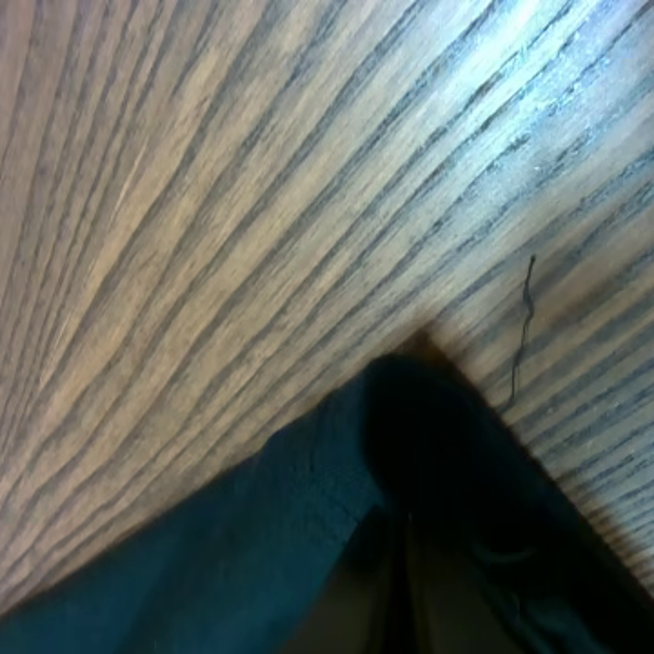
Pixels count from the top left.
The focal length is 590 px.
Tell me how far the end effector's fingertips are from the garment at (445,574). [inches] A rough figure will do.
1
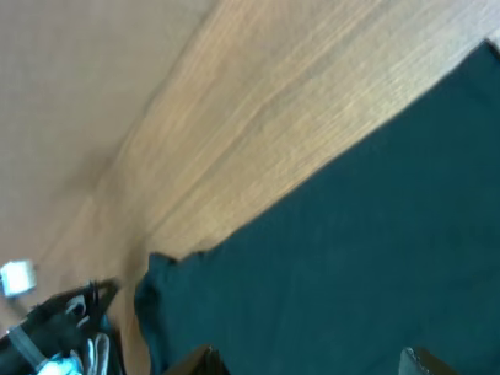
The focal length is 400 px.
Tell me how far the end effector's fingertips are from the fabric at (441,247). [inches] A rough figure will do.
9
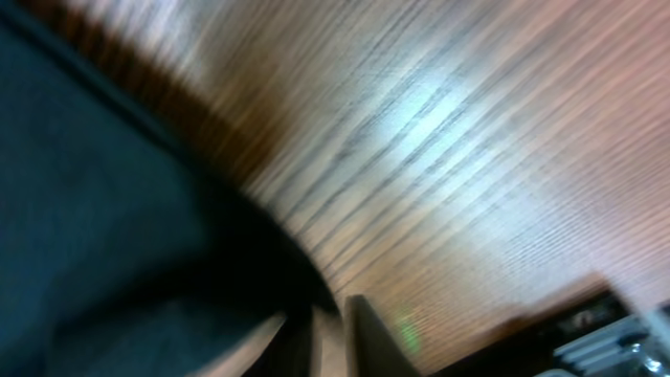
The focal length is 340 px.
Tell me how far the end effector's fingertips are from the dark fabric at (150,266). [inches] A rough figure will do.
4
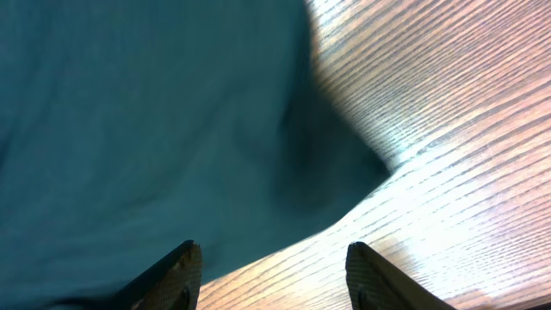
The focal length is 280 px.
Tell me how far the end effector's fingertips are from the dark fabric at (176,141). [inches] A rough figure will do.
6
